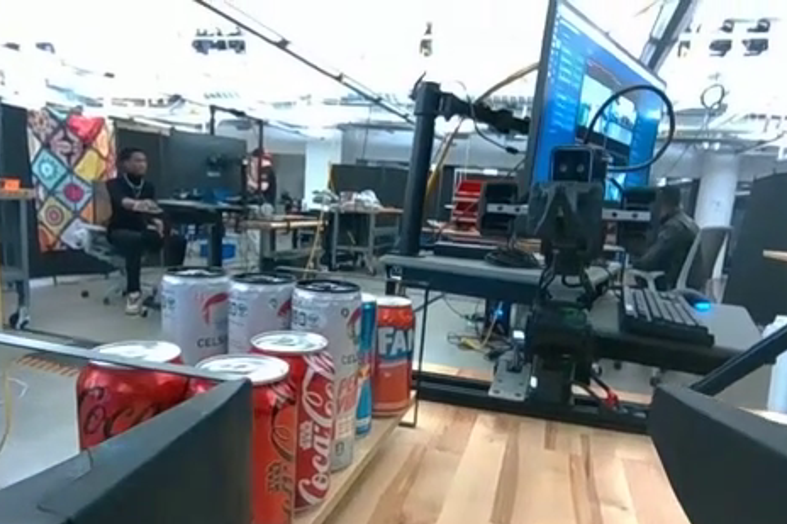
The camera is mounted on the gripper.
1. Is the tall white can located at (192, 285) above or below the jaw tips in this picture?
In the picture, the tall white can located at (192, 285) is above the jaw tips.
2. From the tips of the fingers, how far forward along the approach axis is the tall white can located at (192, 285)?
The tall white can located at (192, 285): 336 mm.
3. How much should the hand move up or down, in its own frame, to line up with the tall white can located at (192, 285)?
It's 80 mm down in the gripper's frame.
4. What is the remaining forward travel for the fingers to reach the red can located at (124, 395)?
181 mm.
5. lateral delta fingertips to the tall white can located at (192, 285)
That's 186 mm left.
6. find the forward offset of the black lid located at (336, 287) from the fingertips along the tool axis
337 mm along the approach axis.
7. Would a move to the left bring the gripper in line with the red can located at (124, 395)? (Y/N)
Y
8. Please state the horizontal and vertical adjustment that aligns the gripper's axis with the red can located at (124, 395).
Move 171 mm left and 98 mm down.
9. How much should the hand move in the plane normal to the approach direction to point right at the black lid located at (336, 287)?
It's 67 mm left and 82 mm down.
